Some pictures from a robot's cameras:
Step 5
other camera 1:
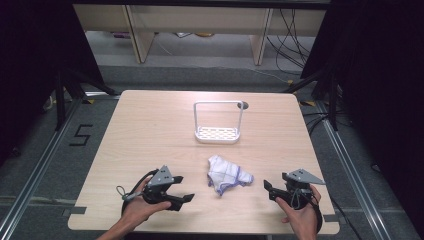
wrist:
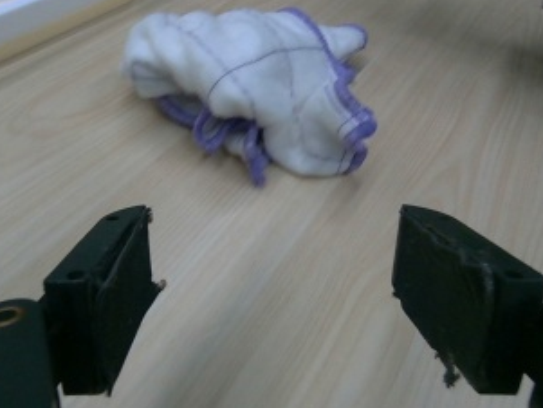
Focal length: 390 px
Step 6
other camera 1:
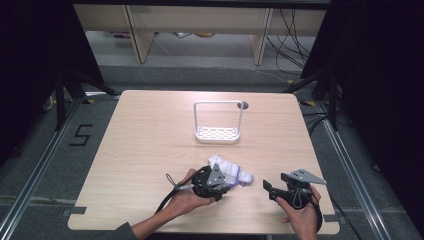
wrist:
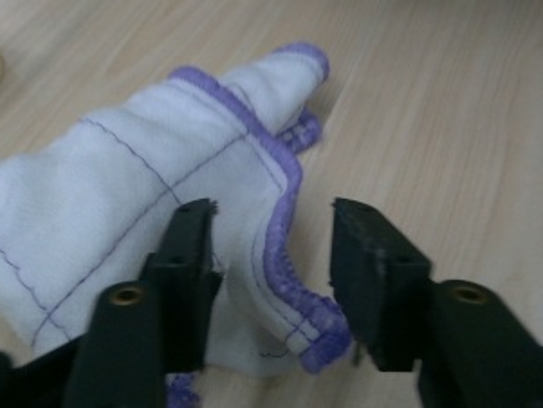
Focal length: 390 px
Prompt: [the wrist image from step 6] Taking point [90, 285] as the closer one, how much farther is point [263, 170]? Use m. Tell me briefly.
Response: Roughly 0.036 m.

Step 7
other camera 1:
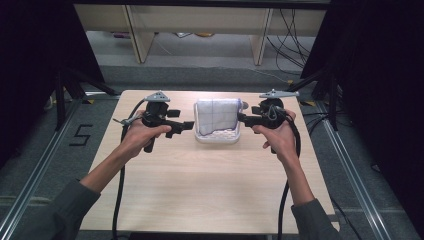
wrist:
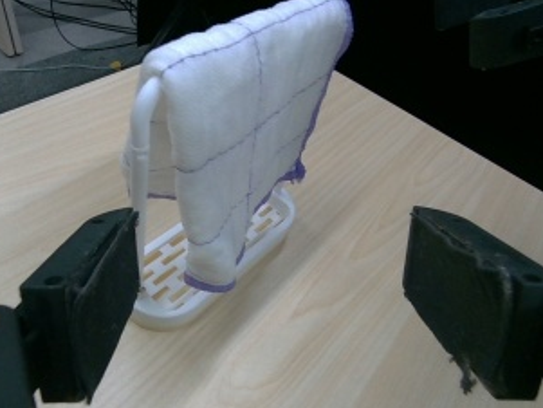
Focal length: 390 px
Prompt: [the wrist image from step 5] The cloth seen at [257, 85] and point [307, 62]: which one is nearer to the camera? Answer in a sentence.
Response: That would be the cloth seen at [257, 85].

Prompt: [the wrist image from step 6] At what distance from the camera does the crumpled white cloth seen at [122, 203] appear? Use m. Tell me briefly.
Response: 0.099 m.

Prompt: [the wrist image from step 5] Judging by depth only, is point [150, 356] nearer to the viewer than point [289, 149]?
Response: yes

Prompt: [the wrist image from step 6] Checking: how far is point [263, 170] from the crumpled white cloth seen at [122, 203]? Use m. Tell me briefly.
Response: Just about 0.047 m.

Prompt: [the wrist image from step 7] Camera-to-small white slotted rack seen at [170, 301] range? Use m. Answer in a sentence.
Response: It's roughly 0.273 m from the lens.

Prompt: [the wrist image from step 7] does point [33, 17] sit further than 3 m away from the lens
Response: no

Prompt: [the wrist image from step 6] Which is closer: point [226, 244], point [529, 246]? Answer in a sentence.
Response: It's point [226, 244].

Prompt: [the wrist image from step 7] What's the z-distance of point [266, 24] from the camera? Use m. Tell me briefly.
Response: 0.171 m from the camera.

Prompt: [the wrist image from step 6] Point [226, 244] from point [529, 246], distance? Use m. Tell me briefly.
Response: Around 0.106 m, point to point.

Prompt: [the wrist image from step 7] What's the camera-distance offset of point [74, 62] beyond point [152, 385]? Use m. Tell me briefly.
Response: Approximately 1.241 m.

